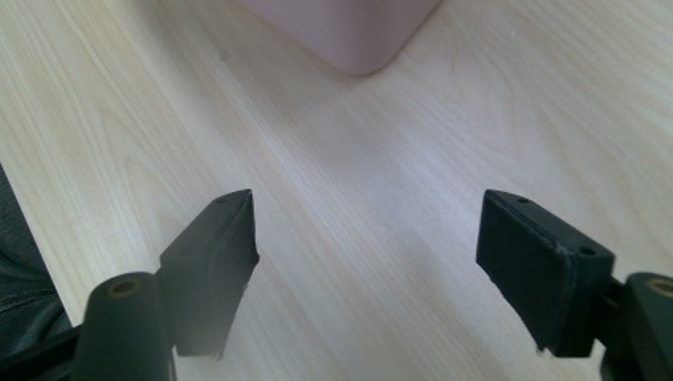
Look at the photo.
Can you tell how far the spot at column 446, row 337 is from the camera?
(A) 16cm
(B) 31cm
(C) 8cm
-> (A) 16cm
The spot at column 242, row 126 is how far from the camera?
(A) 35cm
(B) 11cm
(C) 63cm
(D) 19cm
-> (D) 19cm
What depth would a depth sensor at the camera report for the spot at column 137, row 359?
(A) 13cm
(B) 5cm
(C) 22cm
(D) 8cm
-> (B) 5cm
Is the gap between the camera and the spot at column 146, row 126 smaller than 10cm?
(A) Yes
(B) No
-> (B) No
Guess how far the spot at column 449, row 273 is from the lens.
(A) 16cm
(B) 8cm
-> (A) 16cm
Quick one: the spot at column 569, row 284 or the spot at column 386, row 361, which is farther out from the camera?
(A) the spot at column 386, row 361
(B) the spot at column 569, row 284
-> (A) the spot at column 386, row 361
